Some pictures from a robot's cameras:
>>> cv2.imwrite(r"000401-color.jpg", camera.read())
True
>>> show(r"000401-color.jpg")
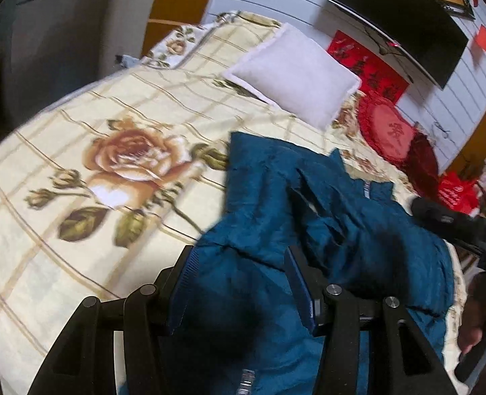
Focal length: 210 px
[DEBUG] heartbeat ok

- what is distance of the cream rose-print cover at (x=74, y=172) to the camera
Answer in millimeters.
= 207
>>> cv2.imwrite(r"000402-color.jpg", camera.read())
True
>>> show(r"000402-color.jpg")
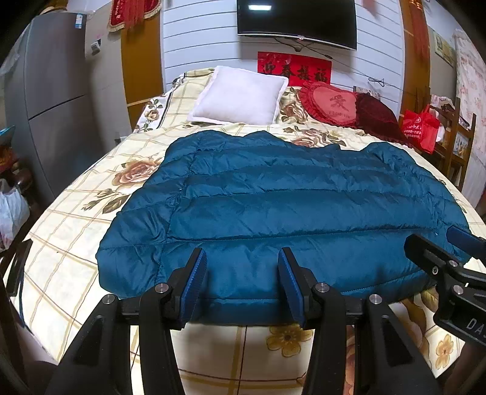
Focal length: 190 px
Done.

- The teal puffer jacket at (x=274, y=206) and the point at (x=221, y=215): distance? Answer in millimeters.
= 50
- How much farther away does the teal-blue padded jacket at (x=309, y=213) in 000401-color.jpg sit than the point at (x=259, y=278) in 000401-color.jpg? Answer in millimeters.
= 43
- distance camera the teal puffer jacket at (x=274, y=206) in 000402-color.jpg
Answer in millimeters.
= 173
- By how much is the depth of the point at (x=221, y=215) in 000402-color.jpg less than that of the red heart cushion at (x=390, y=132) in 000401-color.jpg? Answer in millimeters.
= 628
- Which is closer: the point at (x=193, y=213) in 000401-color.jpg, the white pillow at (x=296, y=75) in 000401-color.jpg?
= point at (x=193, y=213) in 000401-color.jpg
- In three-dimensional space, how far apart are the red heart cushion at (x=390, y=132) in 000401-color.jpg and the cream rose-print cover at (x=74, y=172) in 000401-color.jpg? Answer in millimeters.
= 1168
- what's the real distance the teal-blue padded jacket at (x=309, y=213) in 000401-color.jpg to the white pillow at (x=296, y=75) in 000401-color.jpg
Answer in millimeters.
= 532
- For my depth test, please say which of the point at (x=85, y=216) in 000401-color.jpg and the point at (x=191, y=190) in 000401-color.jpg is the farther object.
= point at (x=191, y=190) in 000401-color.jpg
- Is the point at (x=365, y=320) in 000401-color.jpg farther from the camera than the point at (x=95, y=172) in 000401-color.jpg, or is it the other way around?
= point at (x=95, y=172) in 000401-color.jpg
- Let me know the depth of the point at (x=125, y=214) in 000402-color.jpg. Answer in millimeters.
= 178
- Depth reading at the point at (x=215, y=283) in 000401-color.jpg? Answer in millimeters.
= 165
